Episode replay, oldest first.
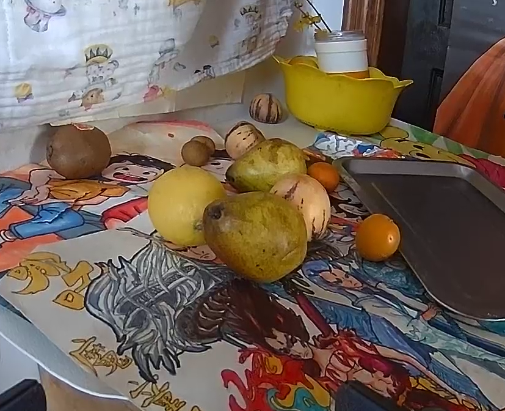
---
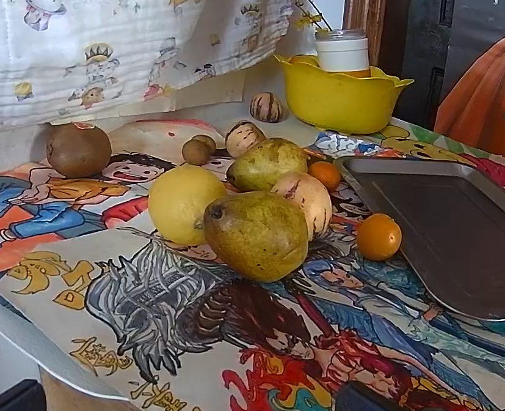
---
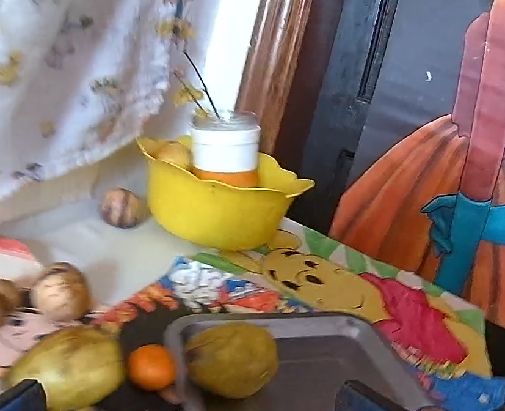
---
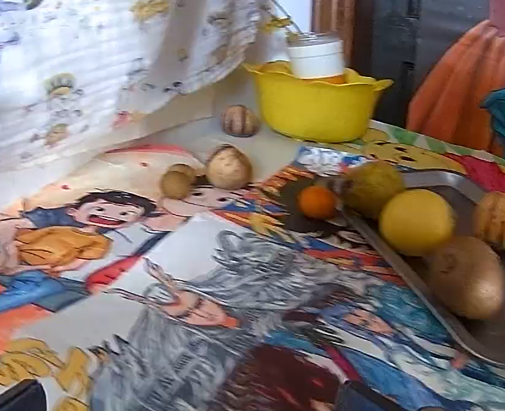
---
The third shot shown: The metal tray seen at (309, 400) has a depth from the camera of 12.7in.
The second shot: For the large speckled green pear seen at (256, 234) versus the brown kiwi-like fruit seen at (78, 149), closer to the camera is the large speckled green pear.
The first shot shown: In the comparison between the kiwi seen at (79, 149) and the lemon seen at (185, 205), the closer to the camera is the lemon.
